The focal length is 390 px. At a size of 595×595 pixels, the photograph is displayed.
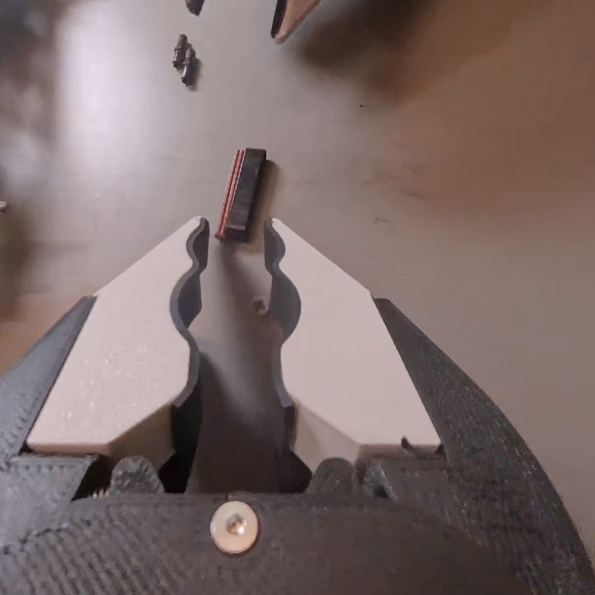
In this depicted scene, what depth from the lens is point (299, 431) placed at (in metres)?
0.074

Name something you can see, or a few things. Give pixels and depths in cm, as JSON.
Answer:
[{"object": "small black pin", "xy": [189, 61], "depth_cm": 16.4}, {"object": "table", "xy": [478, 196], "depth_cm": 15.6}]

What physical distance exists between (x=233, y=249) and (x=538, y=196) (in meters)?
0.114

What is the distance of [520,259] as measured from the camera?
151mm

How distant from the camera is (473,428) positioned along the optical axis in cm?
7.5

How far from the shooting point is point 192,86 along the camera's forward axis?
0.168m

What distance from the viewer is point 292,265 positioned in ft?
0.351

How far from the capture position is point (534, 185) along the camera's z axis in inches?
6.14

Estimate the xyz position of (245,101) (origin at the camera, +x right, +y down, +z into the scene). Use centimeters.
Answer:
(-2.4, -8.9, 16.6)

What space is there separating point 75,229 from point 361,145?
0.417 ft

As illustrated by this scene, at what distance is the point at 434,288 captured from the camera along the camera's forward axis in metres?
0.150

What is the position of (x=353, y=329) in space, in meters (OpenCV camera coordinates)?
(0.011, 0.006, 0.090)

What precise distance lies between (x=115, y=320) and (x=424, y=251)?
11.3 centimetres

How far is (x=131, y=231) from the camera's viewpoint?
0.156m
